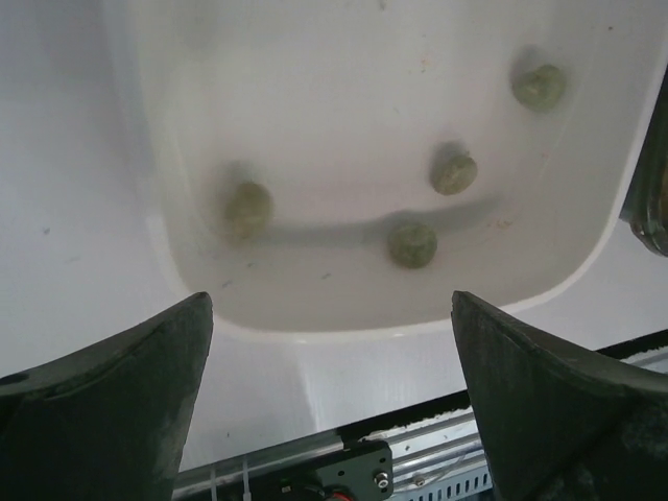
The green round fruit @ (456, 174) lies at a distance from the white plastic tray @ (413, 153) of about 1.3 inches.
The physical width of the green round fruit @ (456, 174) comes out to 1.3 inches.
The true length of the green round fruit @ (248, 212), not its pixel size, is 1.6 inches.
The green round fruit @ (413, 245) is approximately 1.4 inches in width.
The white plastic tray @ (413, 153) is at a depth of 11.2 inches.
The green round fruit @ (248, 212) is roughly 1.1 inches across.
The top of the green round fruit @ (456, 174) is 0.8 inches above the tabletop.
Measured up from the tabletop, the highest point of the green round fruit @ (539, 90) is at 1.0 inches.
